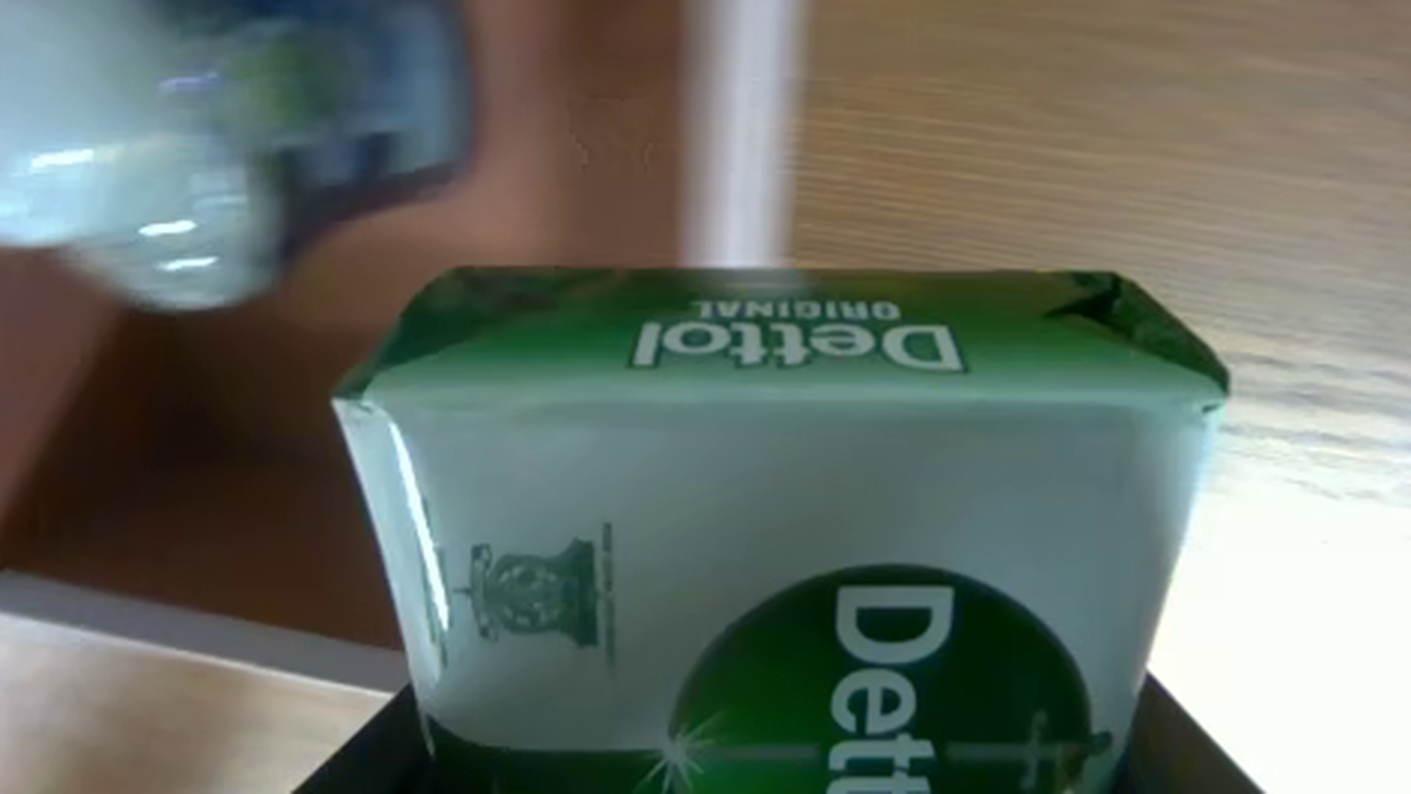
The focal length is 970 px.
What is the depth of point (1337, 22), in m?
0.216
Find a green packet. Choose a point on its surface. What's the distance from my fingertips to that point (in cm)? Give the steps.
Where the fingertips would meet: pixel (738, 681), depth ≈ 9.5 cm
Green packet: pixel (780, 502), depth ≈ 5.9 cm
Ahead = object depth − fingertip depth = 5.9 − 9.5 = -3.6 cm
Right of the fingertips ≈ 0.3 cm
Down from the fingertips ≈ -2.4 cm
Straight-line distance = √(ahead² + right² + down²) = √((-3.6)² + 0.3² + (-2.4)²) = 4.3 cm
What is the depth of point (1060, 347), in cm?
6.4
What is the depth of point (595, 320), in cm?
6.9
